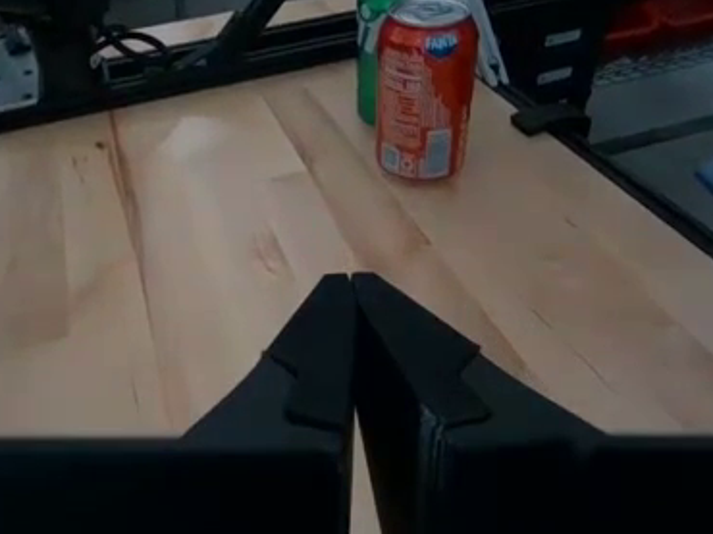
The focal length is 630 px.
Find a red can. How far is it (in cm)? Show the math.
Position in the image: (428, 33)
Opposite edges: (377, 86), (474, 88)
Span in pixels = √((474 − 377)² + (88 − 86)²) = 97 px
Physical span ≈ 6.4 cm
Depth = focal length × physical span ÷ span in pixels = 630 × 6.4 ÷ 97 = 41.6 cm
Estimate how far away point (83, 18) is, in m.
0.541
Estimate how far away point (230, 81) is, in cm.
60.8
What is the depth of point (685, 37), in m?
1.934
